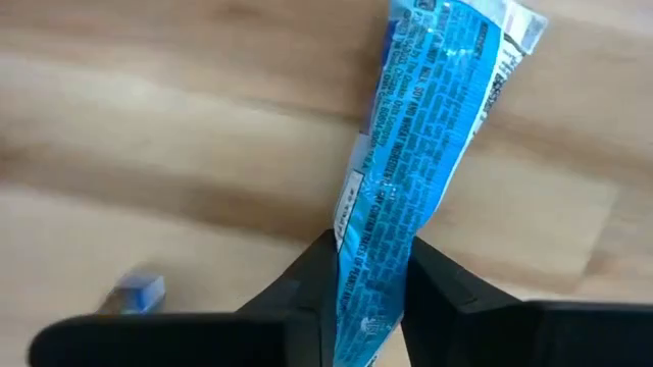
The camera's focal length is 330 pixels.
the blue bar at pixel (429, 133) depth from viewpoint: 3.1in
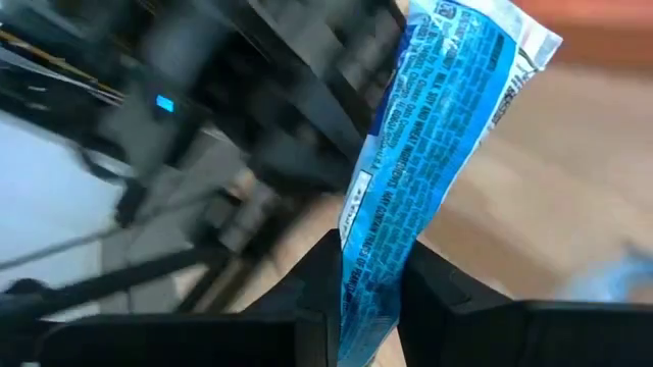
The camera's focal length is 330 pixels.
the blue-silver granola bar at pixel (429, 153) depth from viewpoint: 3.1in
